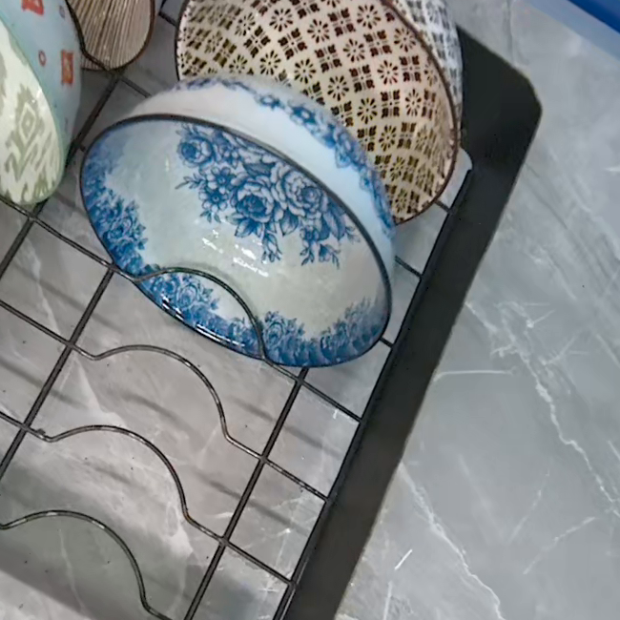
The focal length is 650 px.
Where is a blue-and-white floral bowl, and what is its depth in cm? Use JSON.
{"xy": [233, 188], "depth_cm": 26.6}
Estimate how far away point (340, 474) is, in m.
0.270
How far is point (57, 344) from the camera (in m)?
0.279
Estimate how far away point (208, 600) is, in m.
0.277
